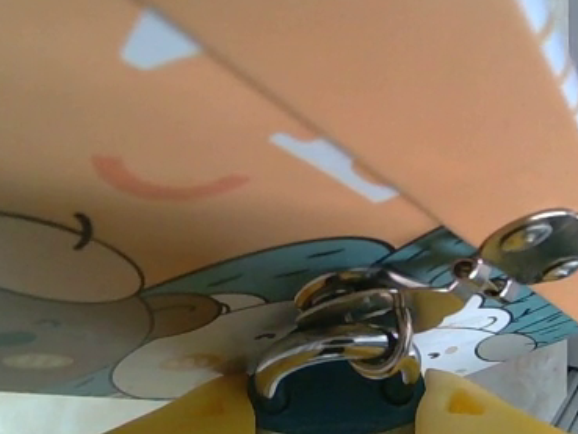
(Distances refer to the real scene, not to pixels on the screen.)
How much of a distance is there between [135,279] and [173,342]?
21 millimetres

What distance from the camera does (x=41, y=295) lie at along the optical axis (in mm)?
68

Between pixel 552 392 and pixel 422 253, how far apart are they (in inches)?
22.03

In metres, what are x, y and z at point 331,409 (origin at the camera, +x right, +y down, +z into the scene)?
(0.006, 0.025, 0.080)

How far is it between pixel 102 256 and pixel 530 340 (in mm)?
86

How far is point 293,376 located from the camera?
82 millimetres

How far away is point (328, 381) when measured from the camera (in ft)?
0.271

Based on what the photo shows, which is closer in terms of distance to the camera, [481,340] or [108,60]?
[108,60]

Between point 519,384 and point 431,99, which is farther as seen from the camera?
point 519,384

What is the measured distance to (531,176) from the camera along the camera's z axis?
0.182 ft

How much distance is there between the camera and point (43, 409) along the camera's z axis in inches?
5.95

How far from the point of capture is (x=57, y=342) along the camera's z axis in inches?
3.19

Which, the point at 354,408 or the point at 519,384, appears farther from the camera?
the point at 519,384

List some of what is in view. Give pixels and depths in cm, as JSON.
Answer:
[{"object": "padlock", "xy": [335, 415], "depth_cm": 8.0}, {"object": "silvery shackle", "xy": [340, 337], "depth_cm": 7.3}, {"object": "orange cartoon box", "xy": [152, 43], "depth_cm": 3.9}]

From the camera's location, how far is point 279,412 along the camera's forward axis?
8.0cm

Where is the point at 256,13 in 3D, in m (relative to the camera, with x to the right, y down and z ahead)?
(-0.002, -0.013, 0.038)

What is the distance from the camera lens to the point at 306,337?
76 millimetres
